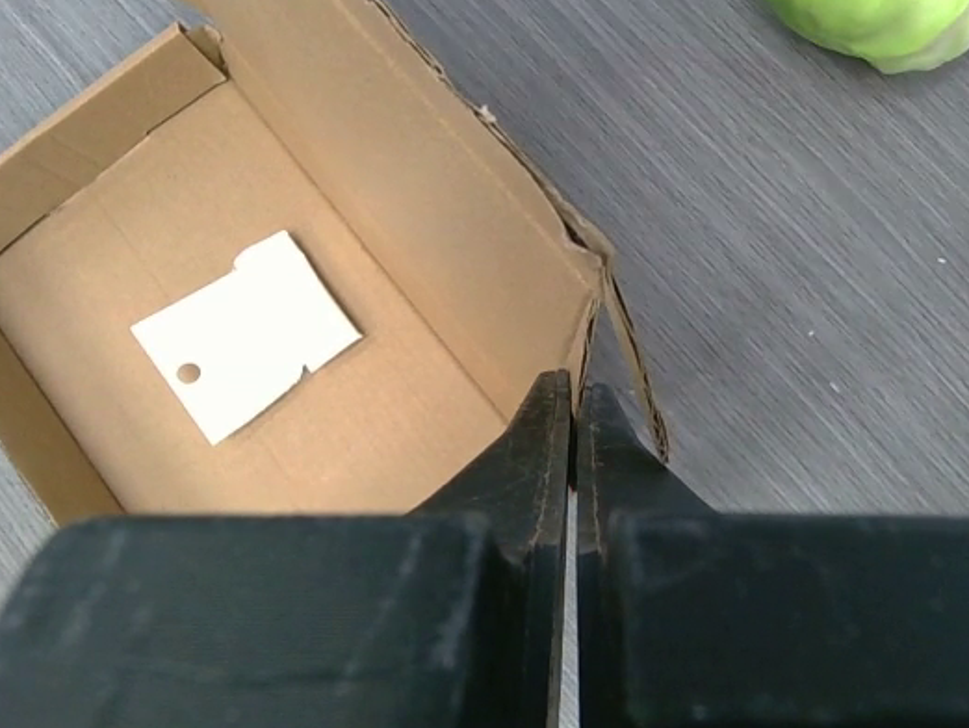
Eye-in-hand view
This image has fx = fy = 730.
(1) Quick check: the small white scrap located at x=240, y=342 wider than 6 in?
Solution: no
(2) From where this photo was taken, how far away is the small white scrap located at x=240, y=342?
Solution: 10.3 in
